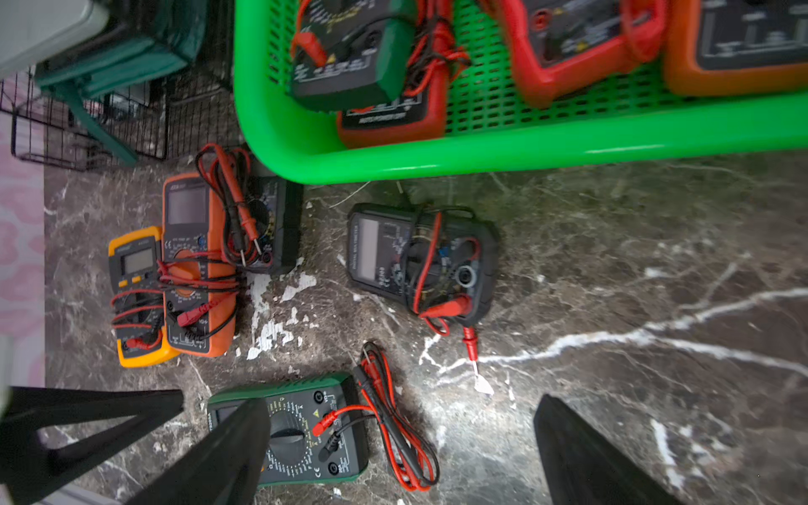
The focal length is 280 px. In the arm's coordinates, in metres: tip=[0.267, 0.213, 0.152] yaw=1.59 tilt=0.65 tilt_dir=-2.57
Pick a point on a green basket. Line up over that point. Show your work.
Green basket: pixel (480, 152)
Going straight down, the gripper lands at: (465, 337)
Error right in the picture ≈ 0.023 m
Error up in the picture ≈ 0.097 m
Picture right, in the arm's axes = (cos(yaw), sin(yaw)) = (cos(1.59), sin(1.59)) = (-0.019, 1.000)
Picture up, in the arm's axes = (-sin(yaw), cos(yaw)) = (-1.000, -0.019)
Move = error right × picture right + error up × picture up = 0.023 × (-0.019, 1.000) + 0.097 × (-1.000, -0.019) = (-0.097, 0.021) m
New position = tip + move = (0.267, 0.213) + (-0.097, 0.021) = (0.170, 0.234) m
Distance to move = √((-0.097)² + 0.021²) = 0.099 m
Lined up before the move (within 0.02 m)? 0.099 ≥ 0.02, so no
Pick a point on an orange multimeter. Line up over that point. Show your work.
Orange multimeter: pixel (192, 271)
Going straight down, the gripper lands at: (465, 337)
Error right in the picture ≈ -0.255 m
Error up in the picture ≈ 0.047 m
Picture right, in the arm's axes = (cos(yaw), sin(yaw)) = (cos(1.59), sin(1.59)) = (-0.019, 1.000)
Picture up, in the arm's axes = (-sin(yaw), cos(yaw)) = (-1.000, -0.019)
Move = error right × picture right + error up × picture up = -0.255 × (-0.019, 1.000) + 0.047 × (-1.000, -0.019) = (-0.042, -0.256) m
New position = tip + move = (0.267, 0.213) + (-0.042, -0.256) = (0.225, -0.043) m
Distance to move = √((-0.042)² + (-0.256)²) = 0.259 m
Lined up before the move (within 0.02 m)? 0.259 ≥ 0.02, so no
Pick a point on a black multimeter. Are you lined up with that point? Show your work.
Black multimeter: pixel (419, 261)
Going straight down, the gripper lands at: (465, 337)
Error right in the picture ≈ -0.026 m
Error up in the picture ≈ 0.053 m
Picture right, in the arm's axes = (cos(yaw), sin(yaw)) = (cos(1.59), sin(1.59)) = (-0.019, 1.000)
Picture up, in the arm's axes = (-sin(yaw), cos(yaw)) = (-1.000, -0.019)
Move = error right × picture right + error up × picture up = -0.026 × (-0.019, 1.000) + 0.053 × (-1.000, -0.019) = (-0.053, -0.027) m
New position = tip + move = (0.267, 0.213) + (-0.053, -0.027) = (0.214, 0.186) m
Distance to move = √((-0.053)² + (-0.027)²) = 0.059 m
Lined up (within 0.02 m)? 0.059 ≥ 0.02, so no
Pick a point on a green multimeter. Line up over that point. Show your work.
Green multimeter: pixel (298, 432)
Going straight down, the gripper lands at: (465, 337)
Error right in the picture ≈ -0.145 m
Error up in the picture ≈ -0.086 m
Picture right, in the arm's axes = (cos(yaw), sin(yaw)) = (cos(1.59), sin(1.59)) = (-0.019, 1.000)
Picture up, in the arm's axes = (-sin(yaw), cos(yaw)) = (-1.000, -0.019)
Move = error right × picture right + error up × picture up = -0.145 × (-0.019, 1.000) + (-0.086) × (-1.000, -0.019) = (0.089, -0.143) m
New position = tip + move = (0.267, 0.213) + (0.089, -0.143) = (0.356, 0.070) m
Distance to move = √(0.089² + (-0.143)²) = 0.168 m
Lined up before the move (within 0.02 m)? 0.168 ≥ 0.02, so no
